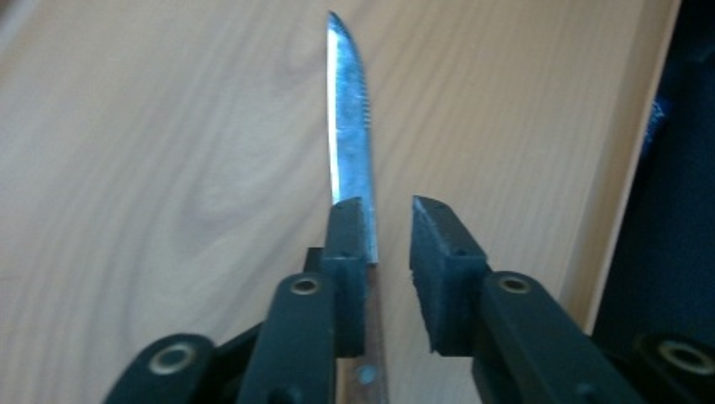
<question>i need the depth for point [634, 329]
Tell me briefly.</question>
<answer>Point [634, 329] sits about 14.3cm away.</answer>
<question>How far back from the lens is point [161, 39]? Tell me briefly.</question>
<answer>It's roughly 15.5cm from the lens.</answer>
<question>Of point [478, 361] and point [228, 76], which is a longer way from the camera? Tell me briefly.</question>
<answer>Point [228, 76], it's more distant.</answer>
<question>Give me the depth of point [385, 154]. Tell me briefly.</question>
<answer>Close to 15.0cm.</answer>
<question>distance camera point [211, 63]
Tell me briefly.</question>
<answer>About 15.3cm.</answer>
